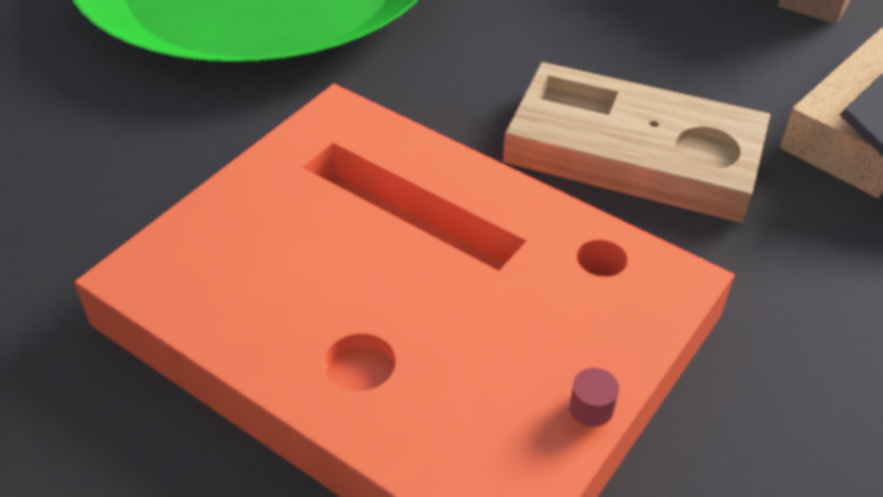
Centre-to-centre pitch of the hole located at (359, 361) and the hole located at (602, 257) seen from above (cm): 9.9 cm
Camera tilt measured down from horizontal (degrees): 47 degrees
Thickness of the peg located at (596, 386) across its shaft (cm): 1.5 cm
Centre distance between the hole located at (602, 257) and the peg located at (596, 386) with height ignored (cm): 6.7 cm
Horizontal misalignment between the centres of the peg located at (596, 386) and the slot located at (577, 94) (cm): 17.4 cm
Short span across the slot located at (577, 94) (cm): 1.8 cm
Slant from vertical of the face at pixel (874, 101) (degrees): 67 degrees
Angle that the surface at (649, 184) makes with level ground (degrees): 90 degrees
